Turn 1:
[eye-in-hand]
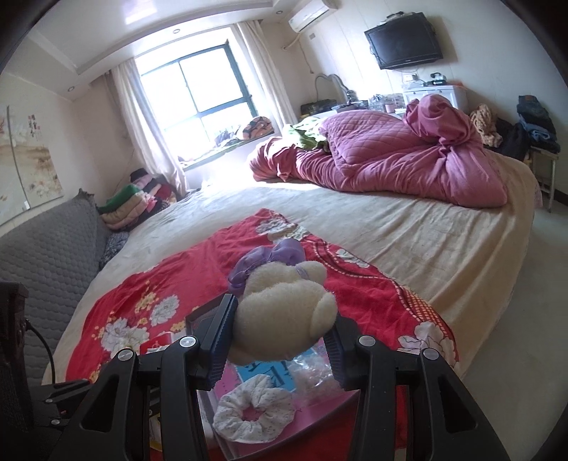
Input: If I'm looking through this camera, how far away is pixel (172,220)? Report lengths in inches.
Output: 50.4 inches
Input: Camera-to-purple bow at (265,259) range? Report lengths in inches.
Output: 5.4 inches
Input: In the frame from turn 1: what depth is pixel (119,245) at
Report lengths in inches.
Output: 50.6 inches
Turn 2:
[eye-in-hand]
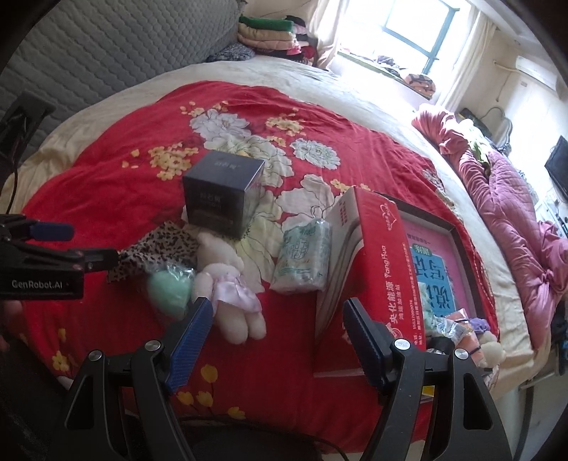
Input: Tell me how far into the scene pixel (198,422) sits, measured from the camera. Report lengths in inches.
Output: 5.8 inches
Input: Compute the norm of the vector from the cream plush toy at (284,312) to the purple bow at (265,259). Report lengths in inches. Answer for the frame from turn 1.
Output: 2.0 inches
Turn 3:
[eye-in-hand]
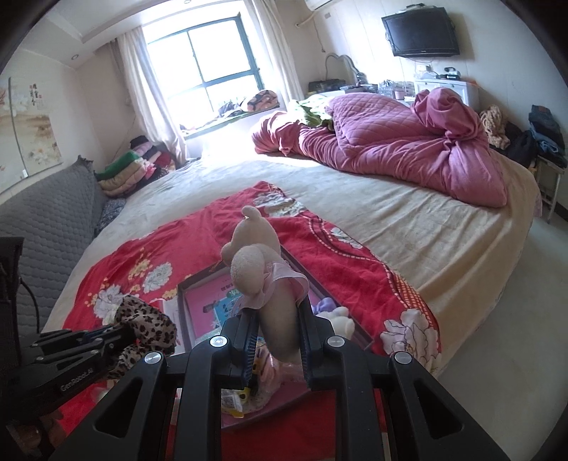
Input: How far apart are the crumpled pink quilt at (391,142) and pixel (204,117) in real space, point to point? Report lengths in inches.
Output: 127.4 inches
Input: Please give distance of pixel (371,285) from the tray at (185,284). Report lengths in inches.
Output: 13.6 inches
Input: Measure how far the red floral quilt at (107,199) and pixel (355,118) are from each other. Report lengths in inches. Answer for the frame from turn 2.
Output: 29.3 inches
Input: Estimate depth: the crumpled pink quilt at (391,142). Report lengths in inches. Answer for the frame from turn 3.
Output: 23.6 inches
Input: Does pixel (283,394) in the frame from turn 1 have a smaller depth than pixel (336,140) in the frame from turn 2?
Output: yes
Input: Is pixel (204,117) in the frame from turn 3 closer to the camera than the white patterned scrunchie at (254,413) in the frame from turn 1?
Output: no
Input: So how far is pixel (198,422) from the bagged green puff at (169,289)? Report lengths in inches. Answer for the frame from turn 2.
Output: 5.4 inches
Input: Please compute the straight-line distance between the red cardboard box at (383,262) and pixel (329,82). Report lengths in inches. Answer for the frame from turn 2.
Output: 49.7 inches
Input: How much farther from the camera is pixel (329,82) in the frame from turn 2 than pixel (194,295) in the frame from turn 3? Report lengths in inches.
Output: 23.1 inches
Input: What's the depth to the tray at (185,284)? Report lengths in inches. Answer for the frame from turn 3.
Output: 16.1 inches
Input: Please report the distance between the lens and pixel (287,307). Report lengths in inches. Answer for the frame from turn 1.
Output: 3.7 inches
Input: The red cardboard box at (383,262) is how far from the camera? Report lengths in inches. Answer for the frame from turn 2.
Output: 6.5 inches
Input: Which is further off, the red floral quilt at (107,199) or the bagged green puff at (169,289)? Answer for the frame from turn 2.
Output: the red floral quilt
